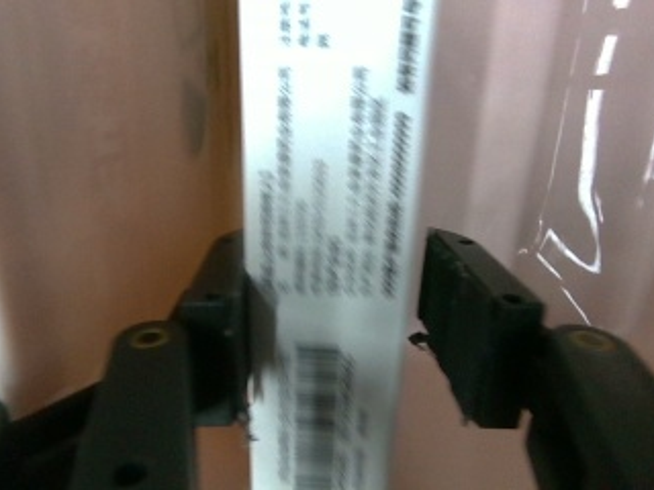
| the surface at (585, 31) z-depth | 14.3 centimetres |
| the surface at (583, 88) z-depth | 14.8 centimetres |
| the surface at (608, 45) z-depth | 14.4 centimetres |
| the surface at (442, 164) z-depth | 15.9 centimetres |
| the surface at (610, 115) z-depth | 15.0 centimetres |
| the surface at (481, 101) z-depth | 15.1 centimetres |
